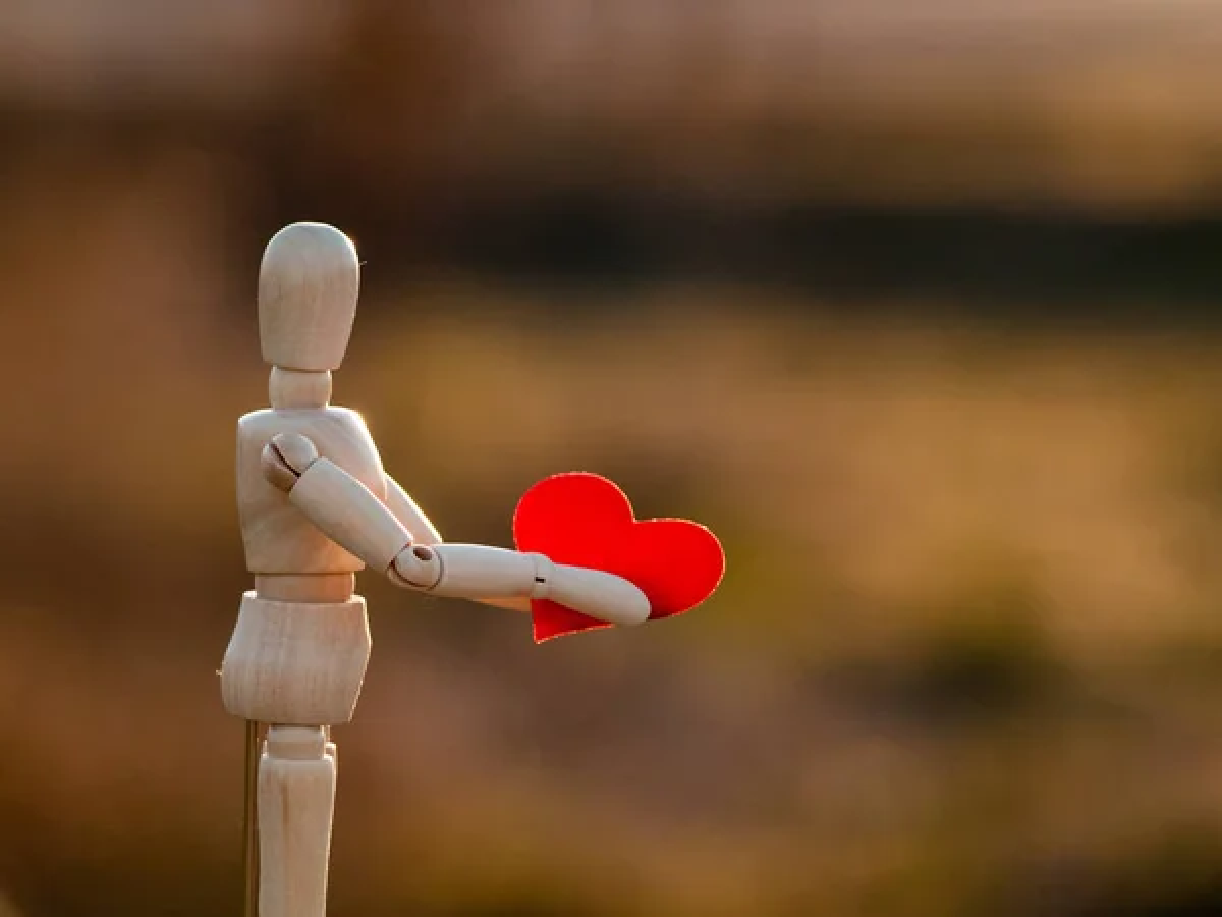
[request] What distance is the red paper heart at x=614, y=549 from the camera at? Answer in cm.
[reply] About 76.9 cm
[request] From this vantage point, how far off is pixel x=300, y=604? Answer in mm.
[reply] About 758 mm
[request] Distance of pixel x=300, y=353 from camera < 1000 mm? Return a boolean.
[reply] True
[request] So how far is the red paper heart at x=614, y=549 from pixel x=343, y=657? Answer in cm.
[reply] About 6.8 cm
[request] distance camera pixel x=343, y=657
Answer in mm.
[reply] About 757 mm
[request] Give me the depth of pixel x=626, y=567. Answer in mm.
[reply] About 768 mm
